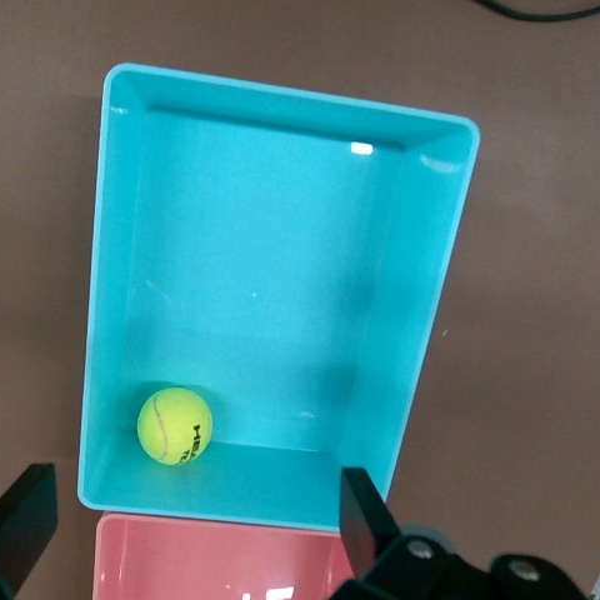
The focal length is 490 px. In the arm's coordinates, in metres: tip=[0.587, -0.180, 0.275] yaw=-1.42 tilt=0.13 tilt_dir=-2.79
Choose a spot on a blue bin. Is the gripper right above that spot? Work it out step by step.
Blue bin: pixel (276, 224)
Spot straight below the gripper: (210, 292)
Error right in the picture ≈ 0.059 m
Error up in the picture ≈ 0.060 m
Picture right, in the arm's axes = (cos(yaw), sin(yaw)) = (cos(-1.42), sin(-1.42)) = (0.150, -0.989)
Picture up, in the arm's axes = (-sin(yaw), cos(yaw)) = (0.989, 0.150)
Move = error right * picture right + error up * picture up = 0.059 * (0.150, -0.989) + 0.060 * (0.989, 0.150) = (0.068, -0.049) m
New position = tip + move = (0.587, -0.180) + (0.068, -0.049) = (0.655, -0.229) m
Distance to move = sqrt(0.068^2 + (-0.049)^2) = 0.084 m
Lined up (within 0.02 m)? 0.084 >= 0.02, so no
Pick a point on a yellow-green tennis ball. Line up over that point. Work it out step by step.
Yellow-green tennis ball: pixel (174, 424)
Spot straight below the gripper: (210, 292)
Error right in the picture ≈ -0.032 m
Error up in the picture ≈ -0.098 m
Picture right, in the arm's axes = (cos(yaw), sin(yaw)) = (cos(-1.42), sin(-1.42)) = (0.150, -0.989)
Picture up, in the arm's axes = (-sin(yaw), cos(yaw)) = (0.989, 0.150)
Move = error right * picture right + error up * picture up = -0.032 * (0.150, -0.989) + (-0.098) * (0.989, 0.150) = (-0.102, 0.017) m
New position = tip + move = (0.587, -0.180) + (-0.102, 0.017) = (0.485, -0.163) m
Distance to move = sqrt((-0.102)^2 + 0.017^2) = 0.103 m
Lined up already (within 0.02 m)? 0.103 >= 0.02, so no
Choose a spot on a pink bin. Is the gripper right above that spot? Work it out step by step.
Pink bin: pixel (149, 556)
Spot straight below the gripper: (210, 292)
Error right in the picture ≈ -0.070 m
Error up in the picture ≈ -0.283 m
Picture right, in the arm's axes = (cos(yaw), sin(yaw)) = (cos(-1.42), sin(-1.42)) = (0.150, -0.989)
Picture up, in the arm's axes = (-sin(yaw), cos(yaw)) = (0.989, 0.150)
Move = error right * picture right + error up * picture up = -0.070 * (0.150, -0.989) + (-0.283) * (0.989, 0.150) = (-0.290, 0.027) m
New position = tip + move = (0.587, -0.180) + (-0.290, 0.027) = (0.297, -0.153) m
Distance to move = sqrt((-0.290)^2 + 0.027^2) = 0.291 m
Lined up (within 0.02 m)? 0.291 >= 0.02, so no
